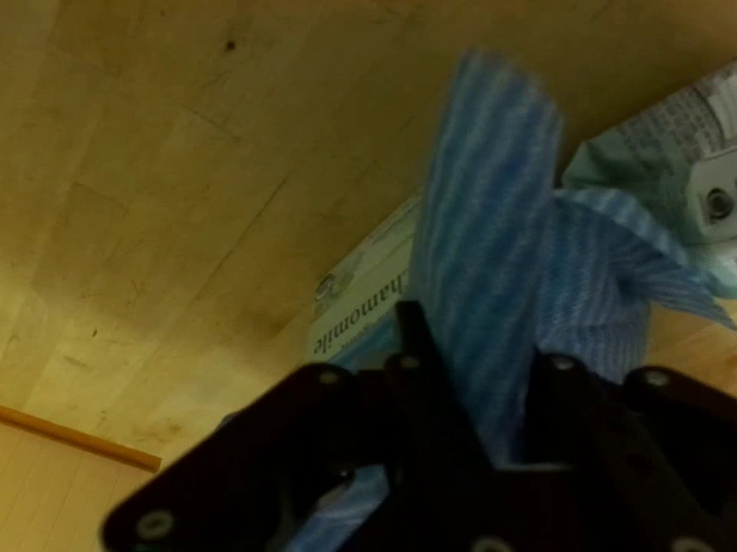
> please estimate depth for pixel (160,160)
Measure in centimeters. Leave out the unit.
22.1
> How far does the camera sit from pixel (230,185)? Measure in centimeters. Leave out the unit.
22.9
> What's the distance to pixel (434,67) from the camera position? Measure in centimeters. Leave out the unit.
19.2
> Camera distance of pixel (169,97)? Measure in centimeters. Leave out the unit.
20.2
